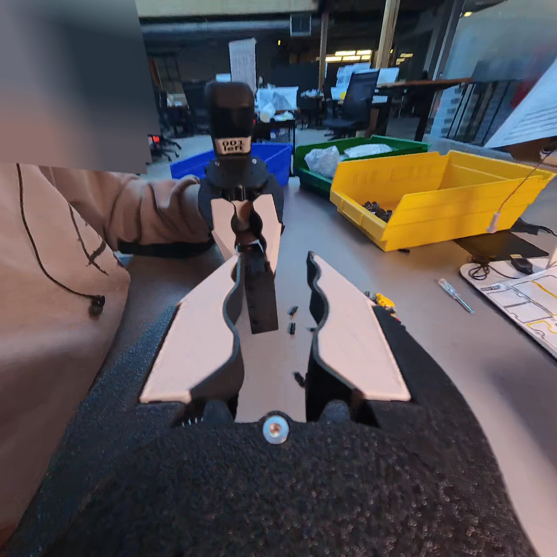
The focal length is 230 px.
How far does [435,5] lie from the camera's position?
478.0 cm

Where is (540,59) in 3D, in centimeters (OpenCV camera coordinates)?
(354.6, -297.6, 316.9)

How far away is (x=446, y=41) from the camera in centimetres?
450.7

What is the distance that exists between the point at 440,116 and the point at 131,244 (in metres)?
6.450

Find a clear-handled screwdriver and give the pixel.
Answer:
[455,294]

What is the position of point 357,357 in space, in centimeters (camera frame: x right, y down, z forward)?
(2.4, 2.4, 7.2)

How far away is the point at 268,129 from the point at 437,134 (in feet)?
14.638

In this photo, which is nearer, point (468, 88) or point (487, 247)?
point (487, 247)

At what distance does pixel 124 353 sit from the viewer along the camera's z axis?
26.1 centimetres

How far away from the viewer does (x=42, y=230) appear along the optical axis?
0.740ft

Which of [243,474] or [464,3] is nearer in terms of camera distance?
[243,474]

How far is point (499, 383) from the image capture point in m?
0.218

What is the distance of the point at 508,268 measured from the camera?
34.5 cm

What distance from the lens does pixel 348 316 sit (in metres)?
0.088

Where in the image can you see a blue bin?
(271, 156)

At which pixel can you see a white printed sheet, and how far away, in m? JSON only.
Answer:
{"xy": [521, 304], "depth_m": 0.282}

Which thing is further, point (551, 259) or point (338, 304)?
point (551, 259)

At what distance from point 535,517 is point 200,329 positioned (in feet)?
0.808

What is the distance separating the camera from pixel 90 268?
0.873ft

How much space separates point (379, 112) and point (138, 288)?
4.400m
